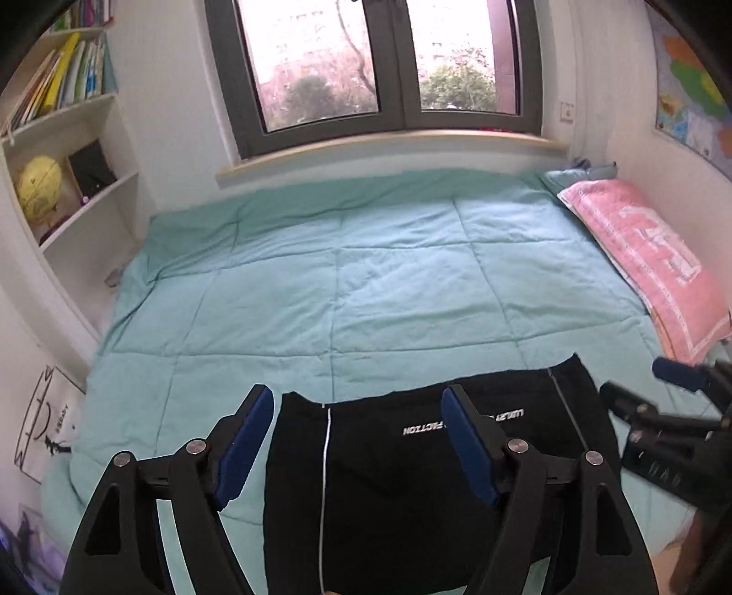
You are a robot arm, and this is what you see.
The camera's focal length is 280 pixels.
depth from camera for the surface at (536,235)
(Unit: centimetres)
75
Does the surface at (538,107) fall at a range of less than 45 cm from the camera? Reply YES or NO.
NO
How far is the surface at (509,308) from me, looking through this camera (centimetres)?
59
